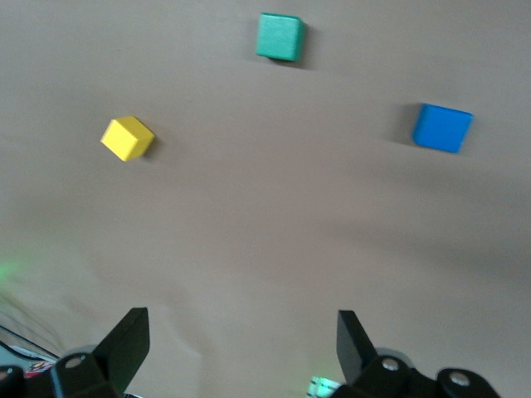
If you listed the objects in the order a Hebrew reader scans a line, which comes first, the block at (441, 128) or the green cube at (280, 32)? Answer: The block.
Scanning the image right to left, which of the block at (441, 128) or the green cube at (280, 32) would the arm reach last? Answer: The green cube.
